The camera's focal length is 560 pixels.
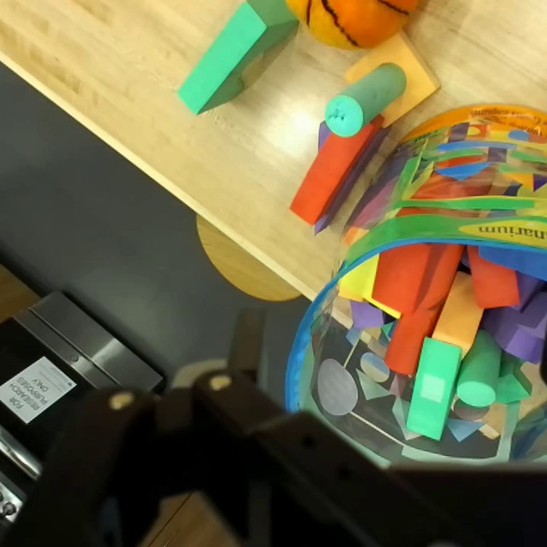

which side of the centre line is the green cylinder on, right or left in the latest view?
right
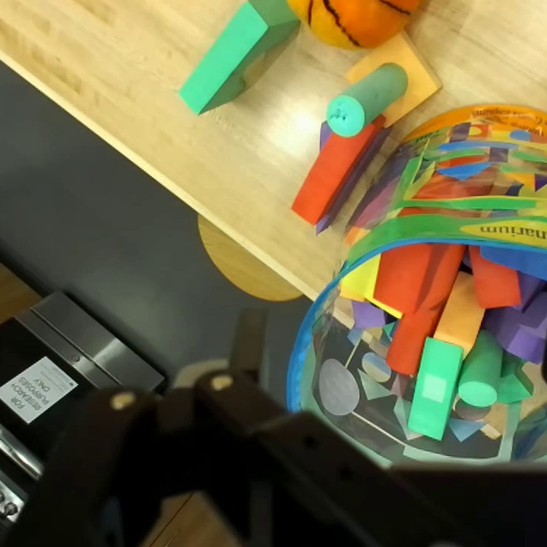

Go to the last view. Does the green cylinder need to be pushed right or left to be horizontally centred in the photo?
left
